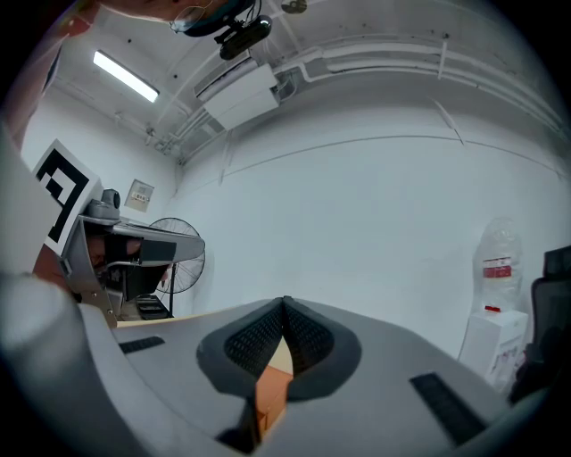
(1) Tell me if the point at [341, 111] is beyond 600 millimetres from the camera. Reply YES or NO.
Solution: YES.
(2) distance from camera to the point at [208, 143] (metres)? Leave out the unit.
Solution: 1.941
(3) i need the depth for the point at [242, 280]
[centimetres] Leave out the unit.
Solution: 103.0
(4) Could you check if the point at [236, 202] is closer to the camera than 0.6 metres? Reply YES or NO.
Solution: NO.
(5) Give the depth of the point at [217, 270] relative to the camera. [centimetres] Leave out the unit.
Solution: 118.7
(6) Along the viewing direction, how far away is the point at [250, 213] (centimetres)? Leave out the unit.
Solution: 116.8
